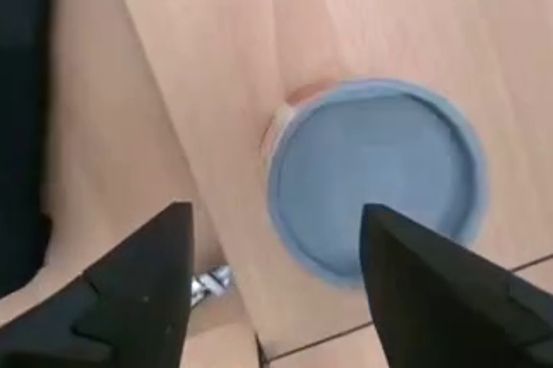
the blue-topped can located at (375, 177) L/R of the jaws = right
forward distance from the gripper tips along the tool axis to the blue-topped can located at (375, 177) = 53 millimeters
